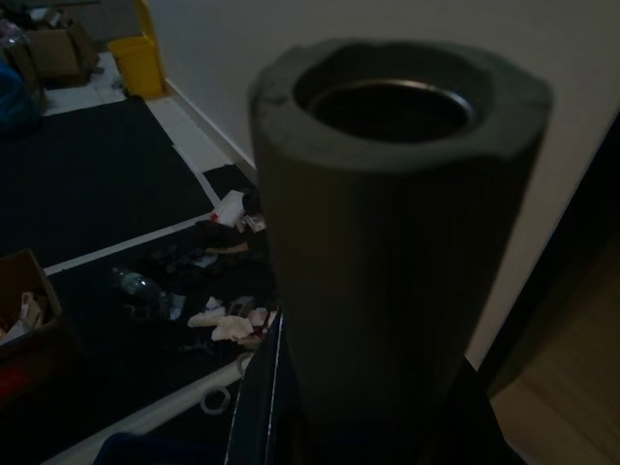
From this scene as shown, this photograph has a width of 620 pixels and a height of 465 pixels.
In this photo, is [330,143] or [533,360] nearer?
[330,143]

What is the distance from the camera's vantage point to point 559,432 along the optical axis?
837mm

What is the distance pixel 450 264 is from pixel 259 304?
1.058 metres

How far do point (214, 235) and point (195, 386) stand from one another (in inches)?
19.33

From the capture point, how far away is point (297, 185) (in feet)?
0.161

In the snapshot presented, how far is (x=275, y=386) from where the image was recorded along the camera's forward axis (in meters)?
0.069

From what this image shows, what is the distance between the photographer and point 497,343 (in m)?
0.733

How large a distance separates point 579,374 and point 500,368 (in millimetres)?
323

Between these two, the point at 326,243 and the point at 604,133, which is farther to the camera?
the point at 604,133

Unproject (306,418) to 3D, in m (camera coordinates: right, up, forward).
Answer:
(0.000, -0.032, 0.066)

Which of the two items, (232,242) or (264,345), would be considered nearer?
(264,345)

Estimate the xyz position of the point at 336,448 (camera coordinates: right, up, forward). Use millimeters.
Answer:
(5, -37, 67)

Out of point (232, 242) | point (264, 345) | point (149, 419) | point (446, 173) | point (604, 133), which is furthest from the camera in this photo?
point (232, 242)

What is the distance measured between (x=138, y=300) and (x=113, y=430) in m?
0.354

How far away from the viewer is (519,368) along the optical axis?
88.9 centimetres

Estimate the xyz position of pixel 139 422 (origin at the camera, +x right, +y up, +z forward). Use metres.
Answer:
(-0.360, -0.414, 0.846)

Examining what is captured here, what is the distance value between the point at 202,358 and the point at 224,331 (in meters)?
0.080

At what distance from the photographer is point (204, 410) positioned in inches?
34.04

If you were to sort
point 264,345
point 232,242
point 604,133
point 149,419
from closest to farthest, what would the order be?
point 264,345
point 604,133
point 149,419
point 232,242

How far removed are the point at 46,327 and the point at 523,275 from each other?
36.42 inches

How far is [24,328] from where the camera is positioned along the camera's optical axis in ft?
3.237

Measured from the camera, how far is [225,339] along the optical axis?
99.2 centimetres

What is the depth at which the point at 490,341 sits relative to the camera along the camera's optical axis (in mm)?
750
